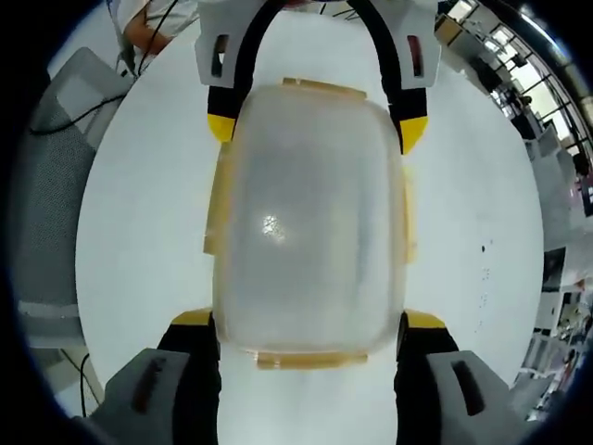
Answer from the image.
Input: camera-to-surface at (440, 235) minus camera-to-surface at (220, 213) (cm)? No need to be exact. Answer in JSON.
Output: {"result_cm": 9}
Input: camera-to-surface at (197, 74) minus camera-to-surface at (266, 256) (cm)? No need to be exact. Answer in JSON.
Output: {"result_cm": 8}
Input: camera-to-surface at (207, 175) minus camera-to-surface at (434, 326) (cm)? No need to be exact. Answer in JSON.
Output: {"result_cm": 9}
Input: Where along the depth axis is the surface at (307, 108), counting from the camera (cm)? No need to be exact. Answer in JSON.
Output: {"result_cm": 12}
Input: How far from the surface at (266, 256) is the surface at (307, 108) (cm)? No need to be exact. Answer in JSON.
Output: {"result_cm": 10}
